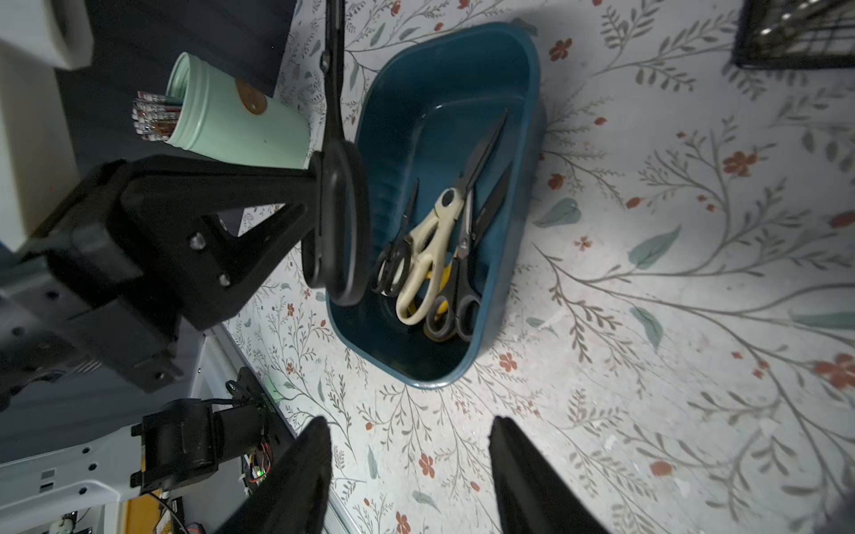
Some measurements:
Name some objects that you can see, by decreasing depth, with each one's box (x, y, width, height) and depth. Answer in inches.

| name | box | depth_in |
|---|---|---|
| mint green cup | [166, 52, 143, 117] | 14.6 |
| teal plastic bin | [328, 23, 218, 365] | 12.3 |
| black-handled scissors | [370, 181, 49, 116] | 11.6 |
| white-handled scissors | [395, 109, 113, 216] | 11.5 |
| black-handled scissors | [424, 163, 89, 179] | 9.6 |

